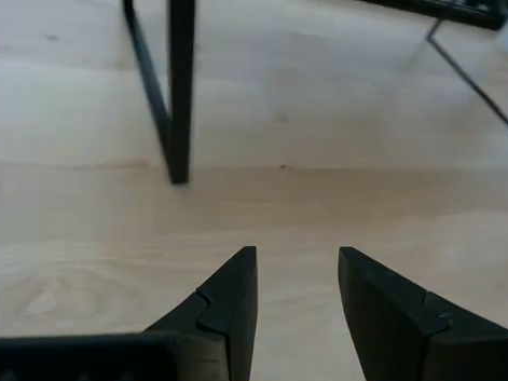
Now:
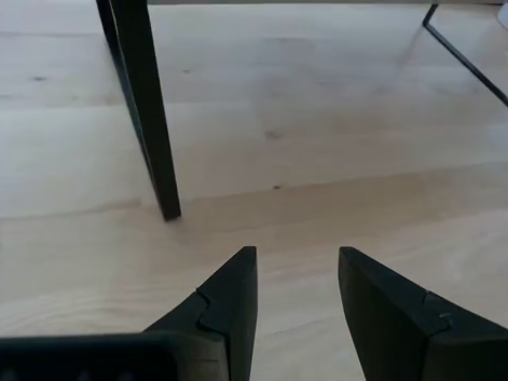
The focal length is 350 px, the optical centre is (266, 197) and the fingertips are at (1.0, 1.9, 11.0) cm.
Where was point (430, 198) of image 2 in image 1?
[427, 194]
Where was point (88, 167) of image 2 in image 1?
[97, 126]
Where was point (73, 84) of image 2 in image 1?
[86, 47]
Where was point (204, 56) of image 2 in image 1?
[218, 39]
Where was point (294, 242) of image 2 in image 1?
[296, 219]
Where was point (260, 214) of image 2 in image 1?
[265, 189]
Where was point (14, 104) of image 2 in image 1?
[26, 56]
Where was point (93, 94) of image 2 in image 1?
[104, 58]
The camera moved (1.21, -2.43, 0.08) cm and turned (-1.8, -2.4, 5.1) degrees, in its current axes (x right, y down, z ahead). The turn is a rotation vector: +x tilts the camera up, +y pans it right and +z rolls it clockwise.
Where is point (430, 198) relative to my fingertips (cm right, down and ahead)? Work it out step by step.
In image 1: (427, 194)
Lens distortion: small
Without the rotation = (427, 194) rotated by (1.8, 2.4, -5.1) degrees = (444, 168)
Parallax in y = 168 − 198 = -30 px
Pixels from centre = 168 − 197 = -29 px
Depth = (focal length × move down − pixels from centre × move ahead) ÷ parallax = (350 × (-2.43) − (-29) × 0.08) ÷ (-30) = (-850.5 − (-2.32)) ÷ (-30) = -848.18 ÷ (-30) = 28.3 cm
Right of the camera ≈ 13.4 cm
Down from the camera ≈ 0.0 cm
Offset = (right, down, depth) − fingertips = (13.4, 0.0, 28.3) − (1.0, 1.9, 11.0) = (12.4, -1.9, 17.3) cm
Between the fingers? no
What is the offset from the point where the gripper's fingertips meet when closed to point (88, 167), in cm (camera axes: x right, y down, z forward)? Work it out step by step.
In image 1: (97, 126)
Lens distortion: small
Without the rotation = (97, 126) rotated by (1.8, 2.4, -5.1) degrees = (108, 130)
Parallax in y = 130 − 167 = -37 px
Pixels from centre = 130 − 197 = -67 px
Depth = (focal length × move down − pixels from centre × move ahead) ÷ parallax = (350 × (-2.43) − (-67) × 0.08) ÷ (-37) = (-850.5 − (-5.36)) ÷ (-37) = -845.14 ÷ (-37) = 22.8 cm
Right of the camera = (x − centre x) × depth ÷ focal length = (88 − 266) × 22.8 ÷ 350 = -11.6 cm
Down from the camera = (y − centre y) × depth ÷ focal length = (167 − 197) × 22.8 ÷ 350 = -2.0 cm
Offset = (right, down, depth) − fingertips = (-11.6, -2.0, 22.8) − (1.0, 1.9, 11.0) = (-12.6, -3.9, 11.8) cm
Between the fingers? no
